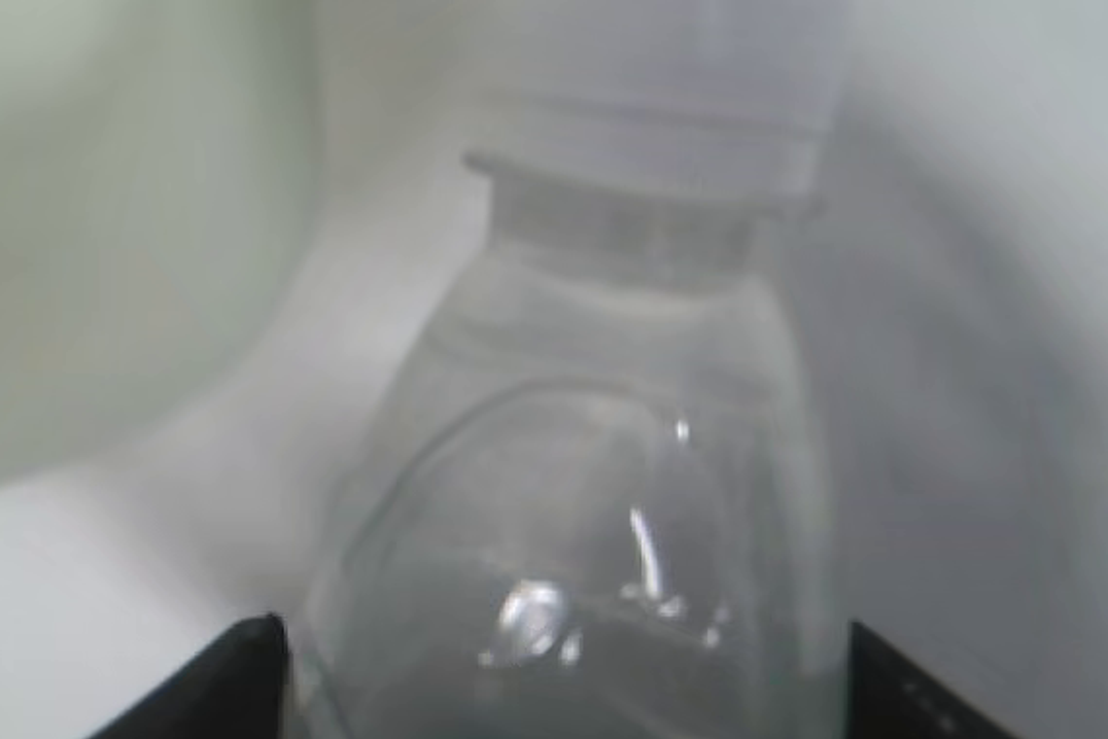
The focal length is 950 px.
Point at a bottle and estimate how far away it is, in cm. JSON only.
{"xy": [570, 671], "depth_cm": 13.5}
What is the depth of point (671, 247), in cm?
12.2
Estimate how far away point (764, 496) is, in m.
0.130
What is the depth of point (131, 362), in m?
0.135
